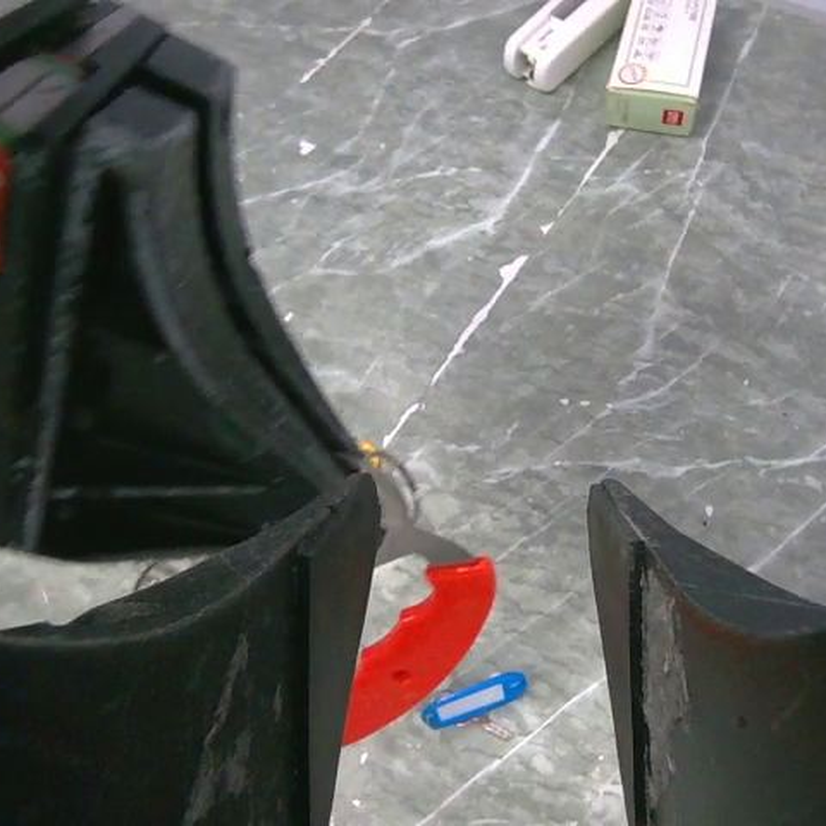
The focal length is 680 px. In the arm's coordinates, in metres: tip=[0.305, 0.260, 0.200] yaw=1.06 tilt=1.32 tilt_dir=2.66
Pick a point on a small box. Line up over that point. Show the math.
Small box: at (654, 85)
Going straight down, the gripper lands at: (542, 613)
Offset right in the picture ~ 0.076 m
Offset up in the picture ~ 0.305 m
Picture right, in the arm's axes = (cos(yaw), sin(yaw)) = (cos(1.06), sin(1.06)) = (0.489, 0.872)
Picture up, in the arm's axes = (-sin(yaw), cos(yaw)) = (-0.872, 0.489)
Move = offset right * picture right + offset up * picture up = 0.076 * (0.489, 0.872) + 0.305 * (-0.872, 0.489) = (-0.229, 0.215) m
Target = tip + move = (0.305, 0.260) + (-0.229, 0.215) = (0.076, 0.475) m
Length of the move = sqrt((-0.229)**2 + 0.215**2) = 0.314 m
Lined up before the move (within 0.02 m)? 0.314 >= 0.02, so no
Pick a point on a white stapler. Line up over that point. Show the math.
White stapler: at (567, 33)
Going straight down, the gripper lands at: (542, 613)
Offset right in the picture ~ 0.024 m
Offset up in the picture ~ 0.365 m
Picture right, in the arm's axes = (cos(yaw), sin(yaw)) = (cos(1.06), sin(1.06)) = (0.489, 0.872)
Picture up, in the arm's axes = (-sin(yaw), cos(yaw)) = (-0.872, 0.489)
Move = offset right * picture right + offset up * picture up = 0.024 * (0.489, 0.872) + 0.365 * (-0.872, 0.489) = (-0.307, 0.199) m
Target = tip + move = (0.305, 0.260) + (-0.307, 0.199) = (-0.002, 0.459) m
Length of the move = sqrt((-0.307)**2 + 0.199**2) = 0.366 m
Lined up before the move (within 0.02 m)? 0.366 >= 0.02, so no
